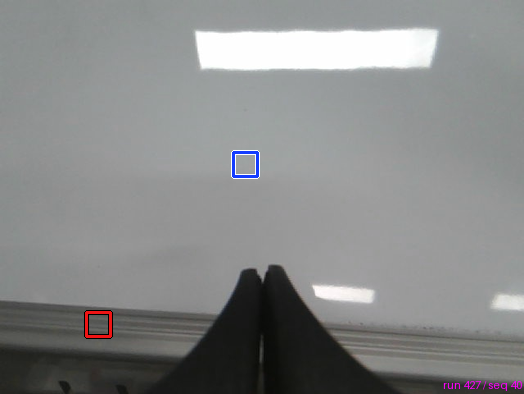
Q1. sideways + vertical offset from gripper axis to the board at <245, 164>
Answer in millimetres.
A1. 9 millimetres left and 15 millimetres up

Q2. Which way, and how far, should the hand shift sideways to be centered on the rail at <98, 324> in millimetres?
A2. 74 millimetres left

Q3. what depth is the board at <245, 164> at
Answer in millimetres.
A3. roughly 189 millimetres

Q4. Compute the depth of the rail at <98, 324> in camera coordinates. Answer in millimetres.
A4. roughly 181 millimetres

